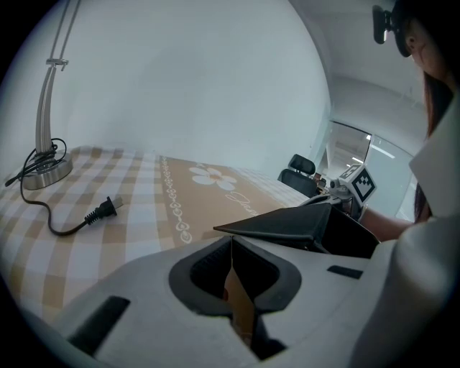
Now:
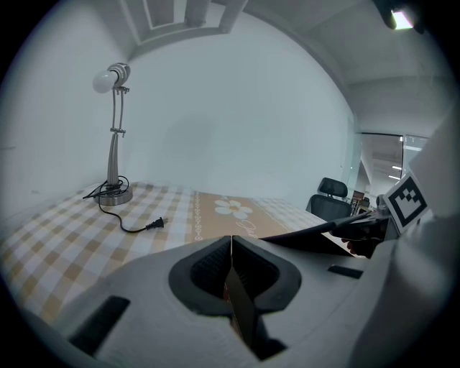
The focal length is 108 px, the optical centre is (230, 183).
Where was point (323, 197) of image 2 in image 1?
[292, 172]
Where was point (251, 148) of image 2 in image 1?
[234, 107]
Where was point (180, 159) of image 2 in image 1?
[141, 110]
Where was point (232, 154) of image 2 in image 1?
[212, 110]
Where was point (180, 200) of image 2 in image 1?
[141, 167]
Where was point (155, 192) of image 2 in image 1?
[104, 158]
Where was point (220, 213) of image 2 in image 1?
[201, 184]
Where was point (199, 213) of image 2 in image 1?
[172, 185]
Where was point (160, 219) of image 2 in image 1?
[108, 201]
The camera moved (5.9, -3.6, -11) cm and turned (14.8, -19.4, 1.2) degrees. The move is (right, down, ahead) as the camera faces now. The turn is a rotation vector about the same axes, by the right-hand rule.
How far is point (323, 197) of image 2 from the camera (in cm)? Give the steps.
In image 1: (292, 172)
Lens distortion: too large to triangulate
Depth by eye ≈ 94.2 cm
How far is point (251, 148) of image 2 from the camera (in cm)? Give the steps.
In image 1: (234, 107)
Lens distortion: too large to triangulate
Depth by eye ≈ 61.9 cm
